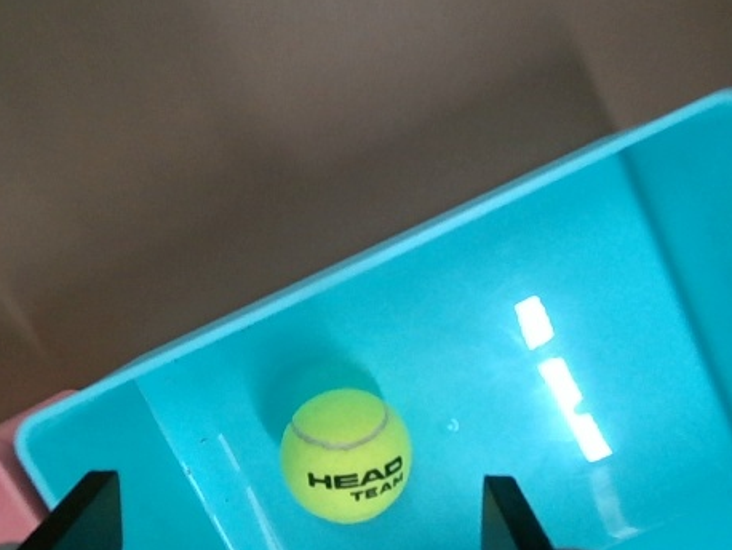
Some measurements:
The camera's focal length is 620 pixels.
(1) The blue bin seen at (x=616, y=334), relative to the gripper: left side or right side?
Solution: right
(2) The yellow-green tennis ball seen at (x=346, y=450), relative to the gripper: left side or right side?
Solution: right
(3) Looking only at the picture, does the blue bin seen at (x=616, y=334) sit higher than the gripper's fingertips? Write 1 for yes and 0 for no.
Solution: 1
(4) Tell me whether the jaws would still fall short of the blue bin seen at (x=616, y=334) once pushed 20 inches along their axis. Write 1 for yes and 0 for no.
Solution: 0
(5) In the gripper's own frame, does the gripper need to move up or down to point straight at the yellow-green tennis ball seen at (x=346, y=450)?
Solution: down
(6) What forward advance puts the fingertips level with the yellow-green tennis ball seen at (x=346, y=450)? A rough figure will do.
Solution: 0.11 meters
